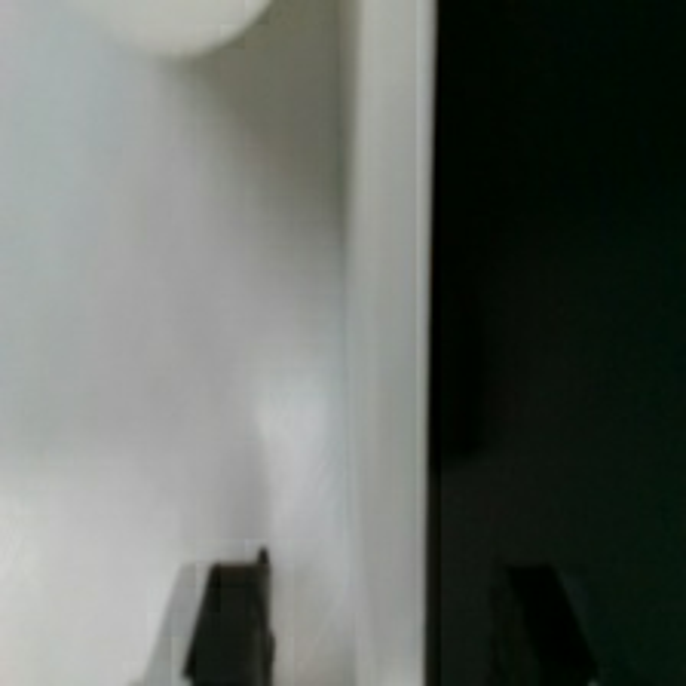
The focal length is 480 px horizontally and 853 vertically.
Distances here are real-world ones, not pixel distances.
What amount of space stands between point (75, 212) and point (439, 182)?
0.191 feet

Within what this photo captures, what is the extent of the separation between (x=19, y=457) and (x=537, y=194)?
9.2cm

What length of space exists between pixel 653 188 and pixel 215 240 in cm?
8.1

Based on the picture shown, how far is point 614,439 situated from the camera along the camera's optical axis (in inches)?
4.05

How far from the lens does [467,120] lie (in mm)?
83

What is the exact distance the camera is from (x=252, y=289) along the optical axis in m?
0.08

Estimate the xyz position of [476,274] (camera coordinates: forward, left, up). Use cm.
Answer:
(9.0, -2.4, 0.7)

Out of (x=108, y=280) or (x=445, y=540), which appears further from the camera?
(x=445, y=540)

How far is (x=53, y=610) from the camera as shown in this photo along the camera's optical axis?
8.5 centimetres

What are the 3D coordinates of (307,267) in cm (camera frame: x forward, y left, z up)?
(8.0, 0.7, 0.6)

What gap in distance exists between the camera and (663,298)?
9.8cm

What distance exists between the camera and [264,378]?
0.08 metres

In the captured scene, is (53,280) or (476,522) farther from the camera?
(476,522)

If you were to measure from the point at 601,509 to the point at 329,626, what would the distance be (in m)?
0.06

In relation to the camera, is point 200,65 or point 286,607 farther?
point 286,607

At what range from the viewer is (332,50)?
0.240 feet

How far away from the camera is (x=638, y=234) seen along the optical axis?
9.4 centimetres

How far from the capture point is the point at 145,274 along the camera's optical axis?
7.5 centimetres

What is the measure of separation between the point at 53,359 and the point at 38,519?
17 mm

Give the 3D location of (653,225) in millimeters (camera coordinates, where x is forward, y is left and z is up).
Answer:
(94, -59, 12)
